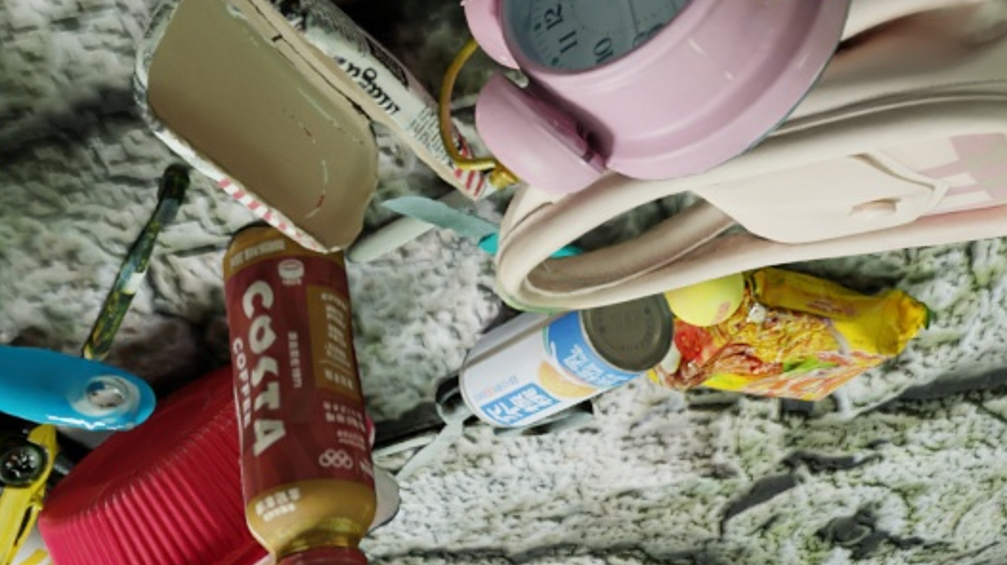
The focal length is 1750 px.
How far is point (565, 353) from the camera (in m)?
0.857
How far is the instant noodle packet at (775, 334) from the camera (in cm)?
95.9
